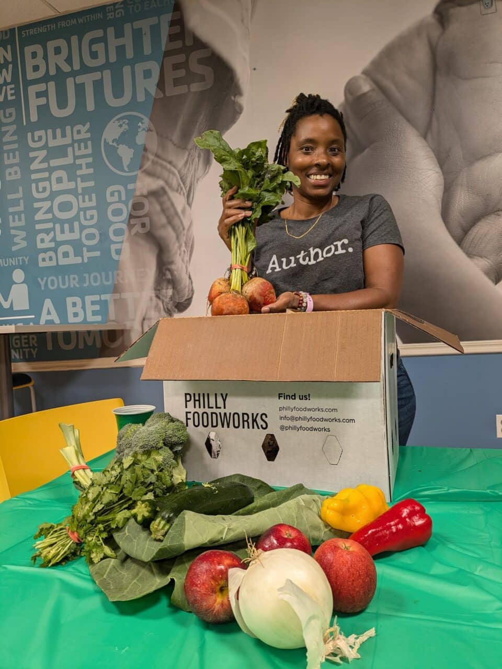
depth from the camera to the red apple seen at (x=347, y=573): 690 mm
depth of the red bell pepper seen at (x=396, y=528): 819 mm
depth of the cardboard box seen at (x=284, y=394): 1043 mm
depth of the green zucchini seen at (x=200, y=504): 839 mm
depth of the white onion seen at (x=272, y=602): 616 mm
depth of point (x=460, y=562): 801 mm
